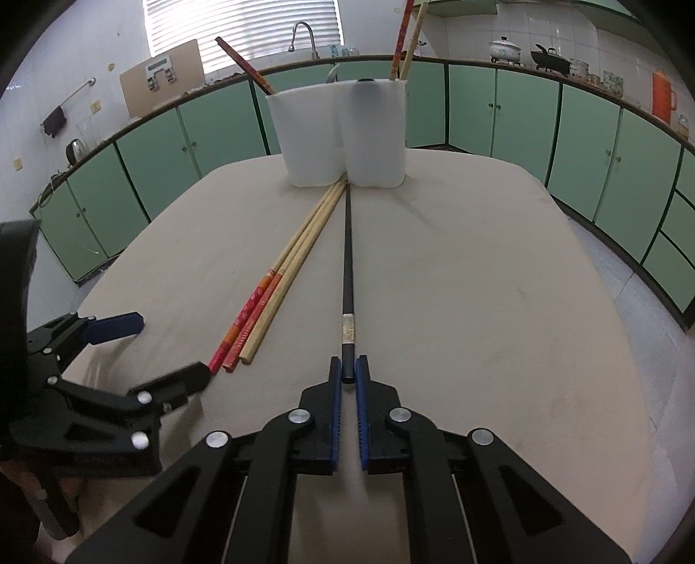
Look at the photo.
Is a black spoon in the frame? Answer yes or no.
No
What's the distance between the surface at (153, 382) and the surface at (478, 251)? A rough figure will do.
9 inches
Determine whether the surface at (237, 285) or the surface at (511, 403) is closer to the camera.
The surface at (511, 403)
